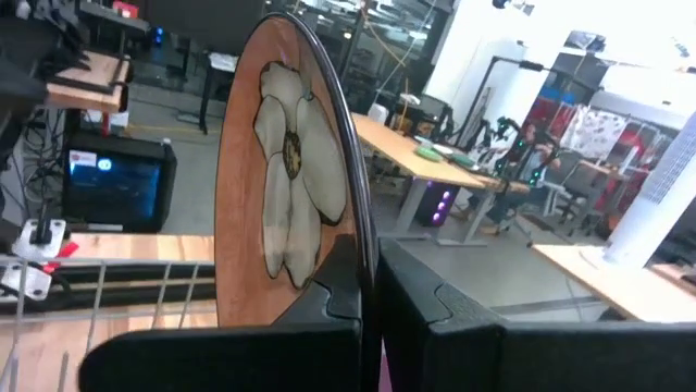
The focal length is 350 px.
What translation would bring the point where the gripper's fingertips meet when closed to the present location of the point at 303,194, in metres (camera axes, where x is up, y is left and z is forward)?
(0.018, 0.028, 0.036)

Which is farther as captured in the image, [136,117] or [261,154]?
[136,117]

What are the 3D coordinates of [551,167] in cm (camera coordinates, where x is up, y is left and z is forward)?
(28.4, -215.9, 371.9)

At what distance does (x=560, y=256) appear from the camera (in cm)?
152.8

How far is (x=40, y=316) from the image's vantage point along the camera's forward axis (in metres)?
0.456

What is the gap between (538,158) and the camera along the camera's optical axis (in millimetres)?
3486

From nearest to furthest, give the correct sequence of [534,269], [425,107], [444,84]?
[534,269] < [425,107] < [444,84]

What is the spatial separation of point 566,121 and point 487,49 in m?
1.498

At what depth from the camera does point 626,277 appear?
4.999 ft

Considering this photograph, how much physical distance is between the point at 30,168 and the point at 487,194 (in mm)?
3349

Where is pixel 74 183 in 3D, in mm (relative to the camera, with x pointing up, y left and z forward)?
(51, 1312, 1691)

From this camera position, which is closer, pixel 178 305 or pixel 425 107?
pixel 178 305

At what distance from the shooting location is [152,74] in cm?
440.8

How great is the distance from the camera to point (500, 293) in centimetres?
270.1

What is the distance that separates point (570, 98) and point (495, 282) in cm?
337.8

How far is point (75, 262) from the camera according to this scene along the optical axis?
53.0cm

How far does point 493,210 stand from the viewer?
148.02 inches

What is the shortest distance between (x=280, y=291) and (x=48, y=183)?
240.4 cm

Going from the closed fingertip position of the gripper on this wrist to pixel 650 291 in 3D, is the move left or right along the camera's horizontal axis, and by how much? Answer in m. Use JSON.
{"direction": "right", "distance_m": 1.257}

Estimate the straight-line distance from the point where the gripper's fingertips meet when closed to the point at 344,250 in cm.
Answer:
1.9

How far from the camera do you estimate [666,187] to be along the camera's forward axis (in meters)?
1.418

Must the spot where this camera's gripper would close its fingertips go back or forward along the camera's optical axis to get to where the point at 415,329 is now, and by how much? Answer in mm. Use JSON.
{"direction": "back", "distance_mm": 45}

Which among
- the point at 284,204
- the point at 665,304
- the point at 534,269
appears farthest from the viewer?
the point at 534,269

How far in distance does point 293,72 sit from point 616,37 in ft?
18.970

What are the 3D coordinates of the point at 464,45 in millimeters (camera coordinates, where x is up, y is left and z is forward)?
(1959, -1551, 4651)

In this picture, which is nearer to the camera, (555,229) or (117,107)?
(117,107)

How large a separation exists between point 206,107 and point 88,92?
93.96 inches
